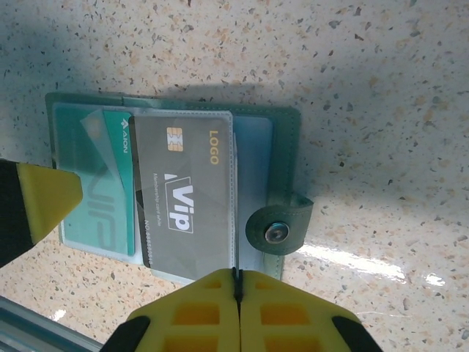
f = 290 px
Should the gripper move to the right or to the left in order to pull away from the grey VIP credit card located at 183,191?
right
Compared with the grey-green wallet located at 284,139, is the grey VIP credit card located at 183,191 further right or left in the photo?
left
